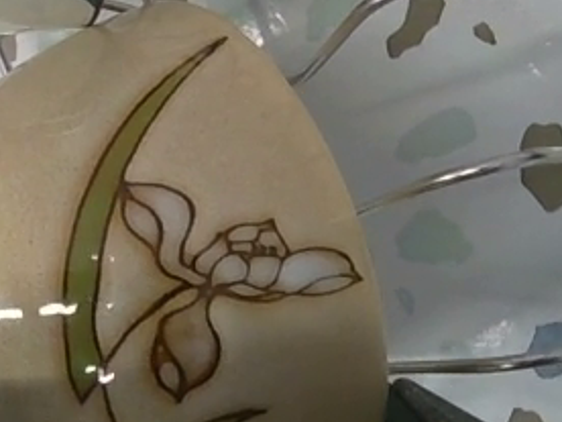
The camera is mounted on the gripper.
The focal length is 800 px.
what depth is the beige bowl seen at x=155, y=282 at 12.1 cm
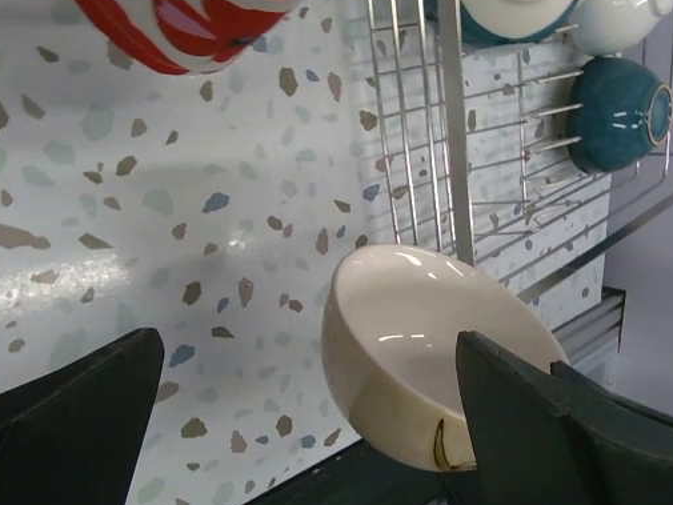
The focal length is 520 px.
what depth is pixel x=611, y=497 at 6.6 cm
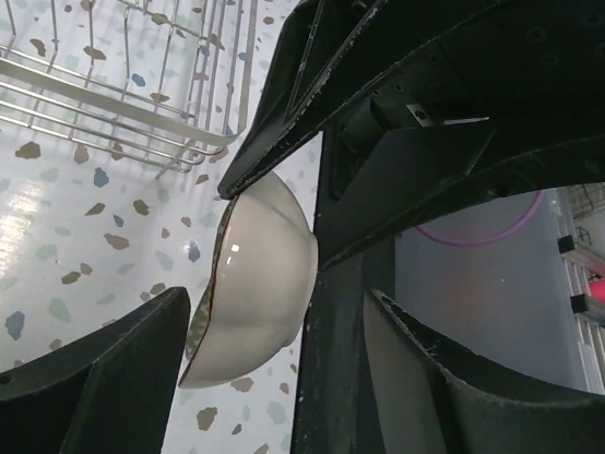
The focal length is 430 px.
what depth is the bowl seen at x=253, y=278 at 14.4 cm
